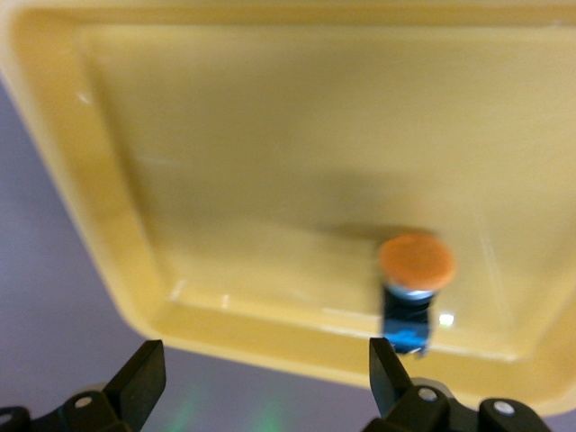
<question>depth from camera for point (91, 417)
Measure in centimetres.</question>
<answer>9.6cm</answer>
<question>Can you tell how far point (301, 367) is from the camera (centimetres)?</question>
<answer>27.1cm</answer>
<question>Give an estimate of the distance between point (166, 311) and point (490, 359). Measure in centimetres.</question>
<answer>25.9cm</answer>
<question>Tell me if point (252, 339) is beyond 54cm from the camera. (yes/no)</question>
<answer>no</answer>
